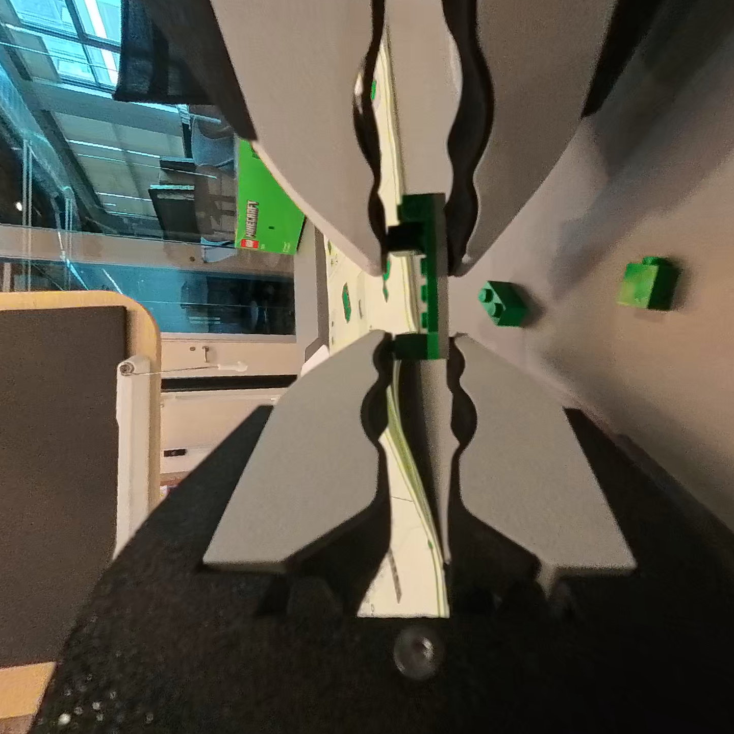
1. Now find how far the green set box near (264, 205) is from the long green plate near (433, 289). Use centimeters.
41.0 cm
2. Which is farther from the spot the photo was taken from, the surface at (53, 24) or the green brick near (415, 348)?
the surface at (53, 24)
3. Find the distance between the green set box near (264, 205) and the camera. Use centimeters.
47.4 cm
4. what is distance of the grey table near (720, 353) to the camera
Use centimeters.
7.7 cm
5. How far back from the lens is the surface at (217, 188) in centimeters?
382.2 cm
